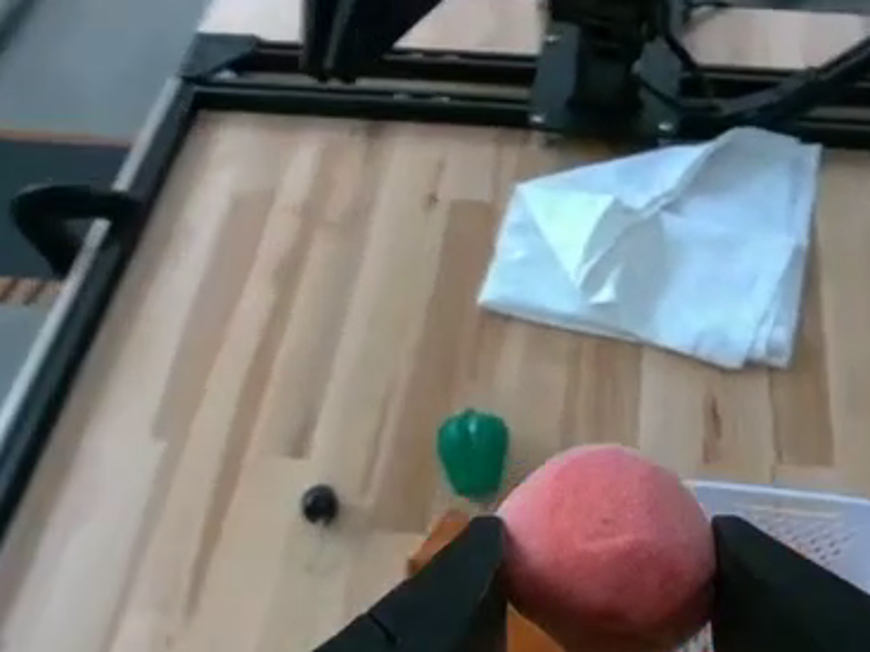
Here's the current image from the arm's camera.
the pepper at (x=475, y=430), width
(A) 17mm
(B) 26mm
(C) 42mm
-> (C)
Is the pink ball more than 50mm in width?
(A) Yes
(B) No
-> (B)
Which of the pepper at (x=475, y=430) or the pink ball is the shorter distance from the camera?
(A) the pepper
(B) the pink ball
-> (B)
